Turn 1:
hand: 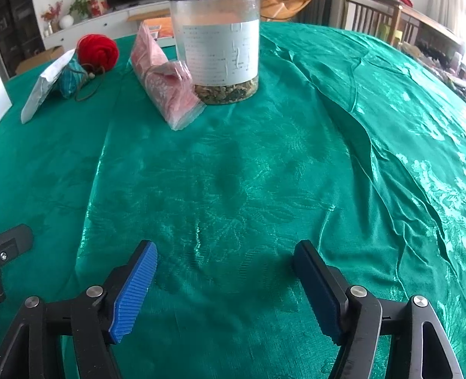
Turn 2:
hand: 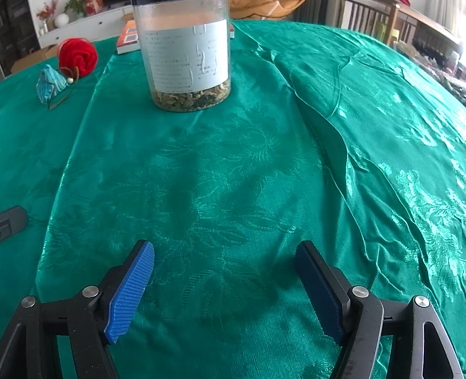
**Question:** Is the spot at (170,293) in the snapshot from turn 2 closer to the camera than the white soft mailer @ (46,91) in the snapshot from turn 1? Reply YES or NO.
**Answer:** YES.

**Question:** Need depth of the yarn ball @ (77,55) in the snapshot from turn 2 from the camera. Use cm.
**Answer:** Around 23.6 centimetres.

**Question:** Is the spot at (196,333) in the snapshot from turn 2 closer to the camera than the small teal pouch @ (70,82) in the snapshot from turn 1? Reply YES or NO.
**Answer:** YES.

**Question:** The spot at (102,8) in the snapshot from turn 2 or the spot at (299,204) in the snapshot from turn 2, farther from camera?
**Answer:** The spot at (102,8) in the snapshot from turn 2.

